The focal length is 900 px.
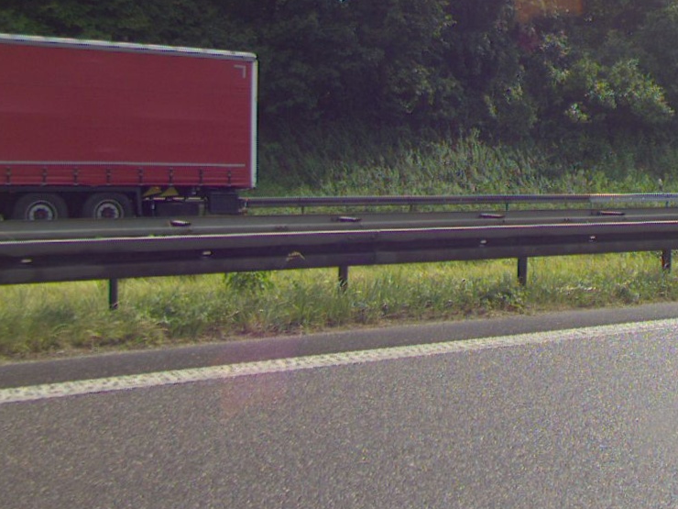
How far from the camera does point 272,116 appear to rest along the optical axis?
21.0 meters

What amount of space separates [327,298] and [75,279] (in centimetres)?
238

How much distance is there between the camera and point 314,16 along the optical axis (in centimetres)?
3547

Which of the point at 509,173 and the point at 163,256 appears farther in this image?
the point at 509,173

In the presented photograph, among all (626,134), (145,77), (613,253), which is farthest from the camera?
(626,134)

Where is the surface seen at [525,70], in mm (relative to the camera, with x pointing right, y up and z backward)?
(9009, 8525, -42384)

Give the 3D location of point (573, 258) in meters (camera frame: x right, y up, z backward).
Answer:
(2.77, -0.05, -10.51)

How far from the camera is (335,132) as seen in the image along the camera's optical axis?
3673cm

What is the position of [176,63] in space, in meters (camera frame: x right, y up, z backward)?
(-3.56, 4.05, -20.09)

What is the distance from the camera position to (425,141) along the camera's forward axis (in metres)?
38.6

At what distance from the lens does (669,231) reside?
9.48m

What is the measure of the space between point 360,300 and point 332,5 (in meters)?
29.3

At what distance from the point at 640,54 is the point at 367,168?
18.0m

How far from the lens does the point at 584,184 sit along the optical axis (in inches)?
1516

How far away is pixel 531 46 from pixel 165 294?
38.4m

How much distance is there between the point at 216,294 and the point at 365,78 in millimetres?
31524

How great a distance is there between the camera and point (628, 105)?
142 feet

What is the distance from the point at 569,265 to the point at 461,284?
177 cm

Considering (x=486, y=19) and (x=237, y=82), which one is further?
(x=486, y=19)

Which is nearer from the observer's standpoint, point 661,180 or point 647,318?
point 647,318

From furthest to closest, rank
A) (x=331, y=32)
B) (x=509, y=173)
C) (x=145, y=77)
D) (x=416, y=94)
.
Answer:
(x=416, y=94) → (x=509, y=173) → (x=331, y=32) → (x=145, y=77)

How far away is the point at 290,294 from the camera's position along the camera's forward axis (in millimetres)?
7609

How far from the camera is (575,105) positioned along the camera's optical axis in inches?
1574
